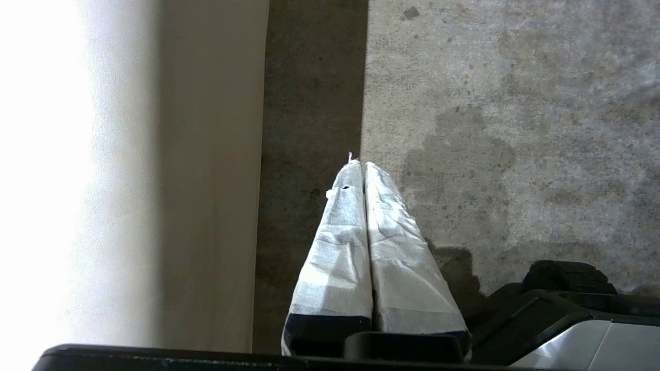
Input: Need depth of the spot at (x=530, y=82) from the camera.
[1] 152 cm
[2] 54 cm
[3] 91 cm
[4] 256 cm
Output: [2]
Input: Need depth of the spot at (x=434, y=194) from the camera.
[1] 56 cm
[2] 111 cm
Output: [1]
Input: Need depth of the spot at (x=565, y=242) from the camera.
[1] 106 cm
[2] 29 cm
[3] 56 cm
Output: [3]
